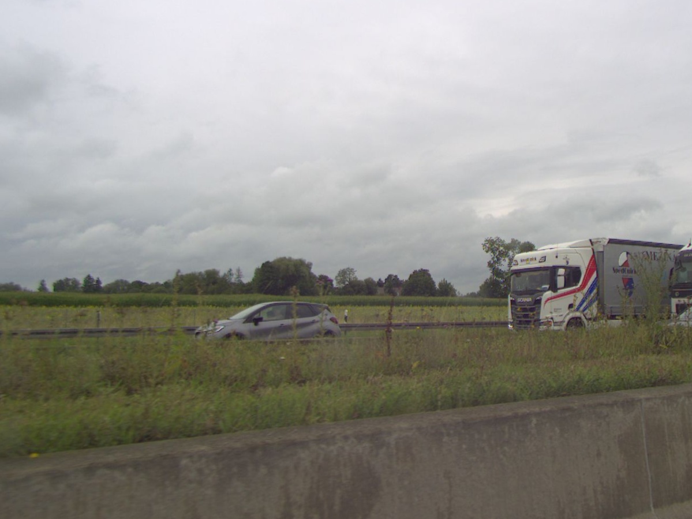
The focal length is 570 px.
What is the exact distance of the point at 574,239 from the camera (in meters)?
21.7

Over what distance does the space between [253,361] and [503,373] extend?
1.92 metres

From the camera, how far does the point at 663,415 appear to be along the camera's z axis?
3082mm

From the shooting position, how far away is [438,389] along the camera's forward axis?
116 inches

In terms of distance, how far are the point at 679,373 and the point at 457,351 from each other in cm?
190

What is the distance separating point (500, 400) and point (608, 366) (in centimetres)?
155

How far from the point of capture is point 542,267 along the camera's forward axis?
21.1 metres

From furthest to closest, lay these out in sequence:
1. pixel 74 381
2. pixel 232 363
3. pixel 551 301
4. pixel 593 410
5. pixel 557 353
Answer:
pixel 551 301 > pixel 557 353 > pixel 232 363 > pixel 74 381 > pixel 593 410

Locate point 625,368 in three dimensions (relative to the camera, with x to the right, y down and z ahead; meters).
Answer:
(1.93, 0.71, 3.70)

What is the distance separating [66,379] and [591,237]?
21.2 metres

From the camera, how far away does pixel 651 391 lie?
311 cm

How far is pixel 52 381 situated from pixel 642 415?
11.1ft

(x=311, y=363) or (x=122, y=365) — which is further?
(x=311, y=363)

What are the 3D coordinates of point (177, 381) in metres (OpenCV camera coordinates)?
(-1.09, 0.77, 3.83)

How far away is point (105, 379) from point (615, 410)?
3.18 m

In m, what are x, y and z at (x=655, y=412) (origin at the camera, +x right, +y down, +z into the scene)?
(1.79, 0.85, 3.07)

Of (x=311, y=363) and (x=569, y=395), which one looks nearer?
(x=569, y=395)

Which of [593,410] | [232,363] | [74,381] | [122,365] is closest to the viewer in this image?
[593,410]

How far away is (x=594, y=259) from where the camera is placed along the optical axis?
70.6 feet

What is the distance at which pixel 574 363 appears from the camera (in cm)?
456

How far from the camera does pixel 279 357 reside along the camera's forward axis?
175 inches

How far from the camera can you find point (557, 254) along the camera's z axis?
20.9 metres

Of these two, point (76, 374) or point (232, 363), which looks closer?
point (76, 374)
